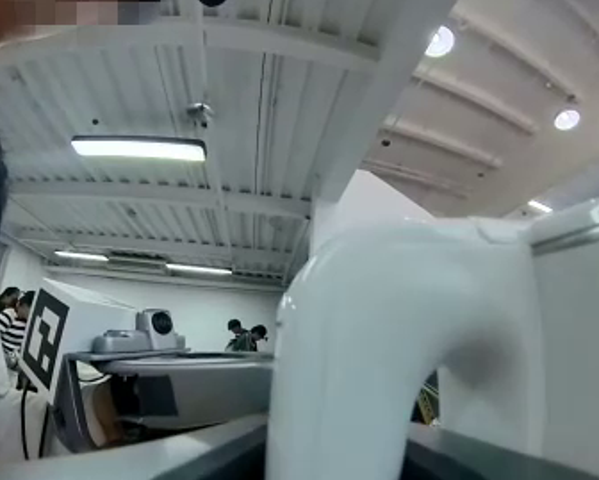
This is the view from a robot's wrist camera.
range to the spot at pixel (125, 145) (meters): 2.034
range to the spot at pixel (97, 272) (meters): 5.093
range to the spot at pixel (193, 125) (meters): 2.276
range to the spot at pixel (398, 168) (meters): 6.828
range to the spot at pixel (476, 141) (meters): 5.825
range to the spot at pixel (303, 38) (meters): 1.446
